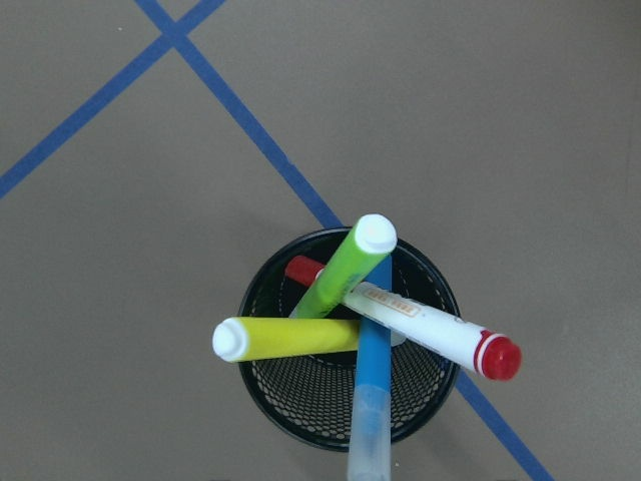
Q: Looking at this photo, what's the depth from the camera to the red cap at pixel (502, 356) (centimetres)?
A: Approximately 14.8 centimetres.
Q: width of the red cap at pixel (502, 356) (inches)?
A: Approximately 0.5 inches.
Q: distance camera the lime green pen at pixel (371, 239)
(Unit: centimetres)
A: Approximately 16.0 centimetres.
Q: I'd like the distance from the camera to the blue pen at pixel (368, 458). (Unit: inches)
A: Approximately 5.9 inches.
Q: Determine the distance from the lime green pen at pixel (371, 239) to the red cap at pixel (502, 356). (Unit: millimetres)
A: Approximately 57 millimetres.
